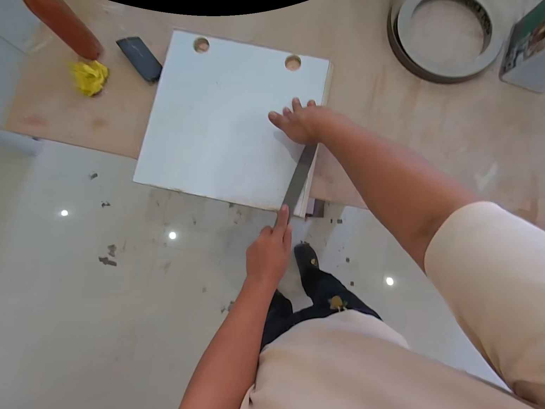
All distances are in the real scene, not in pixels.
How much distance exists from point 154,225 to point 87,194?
0.39 meters

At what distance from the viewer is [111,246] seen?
1.25 meters

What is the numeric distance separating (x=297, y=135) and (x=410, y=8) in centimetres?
42.8

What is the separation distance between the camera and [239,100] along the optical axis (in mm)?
521

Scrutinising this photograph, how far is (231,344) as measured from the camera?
34.6 centimetres

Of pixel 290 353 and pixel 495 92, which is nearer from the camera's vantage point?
pixel 290 353

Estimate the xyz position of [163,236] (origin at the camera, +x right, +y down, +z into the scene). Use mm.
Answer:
(-565, 167, 1251)

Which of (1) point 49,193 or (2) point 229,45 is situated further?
(1) point 49,193

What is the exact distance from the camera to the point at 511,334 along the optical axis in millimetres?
148

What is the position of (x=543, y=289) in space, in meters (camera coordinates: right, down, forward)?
(0.164, 0.051, 0.145)

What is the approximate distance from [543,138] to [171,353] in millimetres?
1711

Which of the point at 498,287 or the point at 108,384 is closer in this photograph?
the point at 498,287

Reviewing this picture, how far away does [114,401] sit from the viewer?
1.26 metres

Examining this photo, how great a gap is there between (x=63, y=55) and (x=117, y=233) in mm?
949

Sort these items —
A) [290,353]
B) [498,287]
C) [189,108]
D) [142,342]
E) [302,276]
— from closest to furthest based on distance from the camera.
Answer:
[498,287] → [290,353] → [189,108] → [302,276] → [142,342]

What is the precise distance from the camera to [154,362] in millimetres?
1344

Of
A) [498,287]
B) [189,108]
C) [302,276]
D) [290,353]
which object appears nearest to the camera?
[498,287]

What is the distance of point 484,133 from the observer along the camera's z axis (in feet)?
1.71

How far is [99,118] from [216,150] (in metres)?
0.27

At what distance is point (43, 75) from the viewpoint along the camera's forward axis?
1.645 feet

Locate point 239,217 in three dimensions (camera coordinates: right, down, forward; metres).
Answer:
(-0.175, 0.066, 1.256)

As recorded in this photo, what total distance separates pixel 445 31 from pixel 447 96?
0.16m

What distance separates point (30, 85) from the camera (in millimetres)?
501
